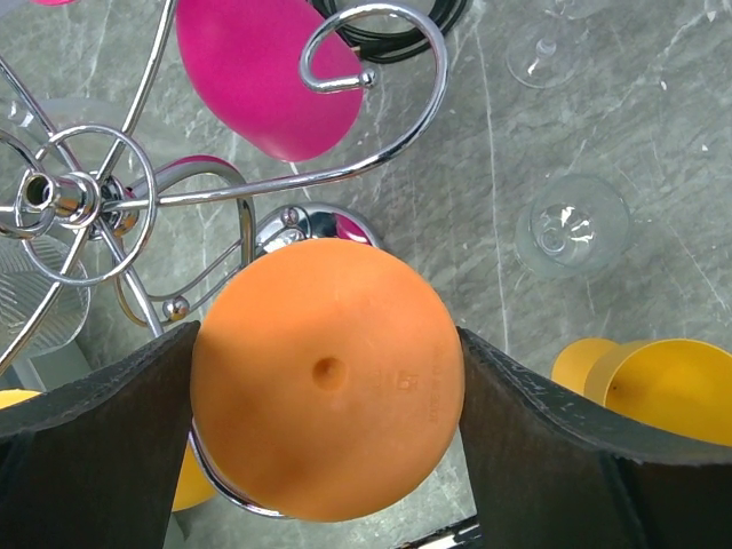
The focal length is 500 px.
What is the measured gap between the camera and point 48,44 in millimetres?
550

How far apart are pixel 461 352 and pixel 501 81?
41.6 centimetres

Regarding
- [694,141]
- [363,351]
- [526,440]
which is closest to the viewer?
[526,440]

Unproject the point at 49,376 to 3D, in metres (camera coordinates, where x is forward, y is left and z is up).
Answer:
(0.422, 0.279, -0.090)

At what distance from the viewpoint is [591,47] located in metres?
0.467

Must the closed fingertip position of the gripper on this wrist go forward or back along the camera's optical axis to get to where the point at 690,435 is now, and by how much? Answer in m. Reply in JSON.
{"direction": "forward", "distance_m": 0.172}

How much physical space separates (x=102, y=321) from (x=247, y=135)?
1.126ft

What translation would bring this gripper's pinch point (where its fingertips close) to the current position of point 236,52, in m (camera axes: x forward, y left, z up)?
(0.079, 0.049, 0.122)

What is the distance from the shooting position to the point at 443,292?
46.6cm

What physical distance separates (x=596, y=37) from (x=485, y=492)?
0.486 metres

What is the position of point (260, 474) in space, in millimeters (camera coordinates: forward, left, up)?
(118, 26, -48)

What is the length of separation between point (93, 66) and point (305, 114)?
41.2cm

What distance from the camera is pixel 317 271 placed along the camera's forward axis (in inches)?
4.93

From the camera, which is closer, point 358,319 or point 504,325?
point 358,319

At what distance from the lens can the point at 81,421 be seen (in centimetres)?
7.7

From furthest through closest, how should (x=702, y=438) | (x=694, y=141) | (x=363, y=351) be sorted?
1. (x=694, y=141)
2. (x=702, y=438)
3. (x=363, y=351)

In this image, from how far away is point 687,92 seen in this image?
45.1 centimetres

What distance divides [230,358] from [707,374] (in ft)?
1.008

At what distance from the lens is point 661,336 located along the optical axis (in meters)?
0.437

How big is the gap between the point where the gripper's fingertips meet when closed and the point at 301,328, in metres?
0.028

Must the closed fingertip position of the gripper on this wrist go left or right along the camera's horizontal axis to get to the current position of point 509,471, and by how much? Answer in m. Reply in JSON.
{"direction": "right", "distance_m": 0.039}

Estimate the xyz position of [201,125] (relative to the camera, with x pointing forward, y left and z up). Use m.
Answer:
(0.515, 0.173, 0.157)

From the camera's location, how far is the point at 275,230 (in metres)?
0.471

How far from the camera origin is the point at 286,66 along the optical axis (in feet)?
0.791

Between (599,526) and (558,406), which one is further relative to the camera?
(558,406)

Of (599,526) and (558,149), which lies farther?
(558,149)

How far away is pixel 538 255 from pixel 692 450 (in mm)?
404
